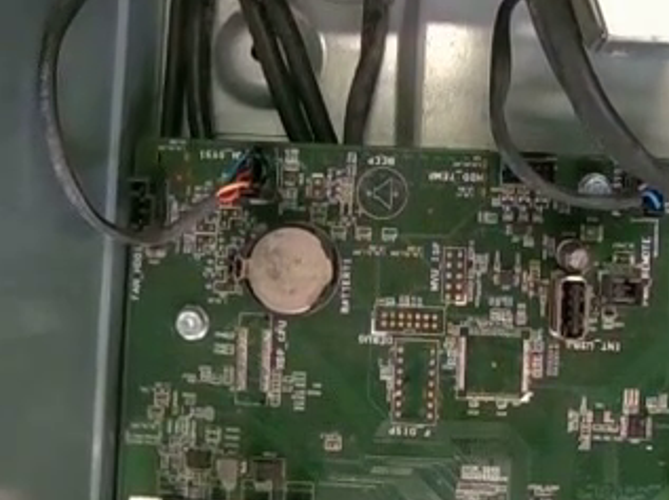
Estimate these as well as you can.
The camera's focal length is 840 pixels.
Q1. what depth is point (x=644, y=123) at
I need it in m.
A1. roughly 0.203 metres

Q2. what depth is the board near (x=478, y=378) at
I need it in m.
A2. roughly 0.198 metres

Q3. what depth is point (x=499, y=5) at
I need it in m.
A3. roughly 0.207 metres

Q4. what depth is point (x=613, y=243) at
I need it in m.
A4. roughly 0.192 metres

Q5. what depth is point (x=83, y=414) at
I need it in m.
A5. roughly 0.199 metres

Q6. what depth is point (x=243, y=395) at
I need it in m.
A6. roughly 0.207 metres

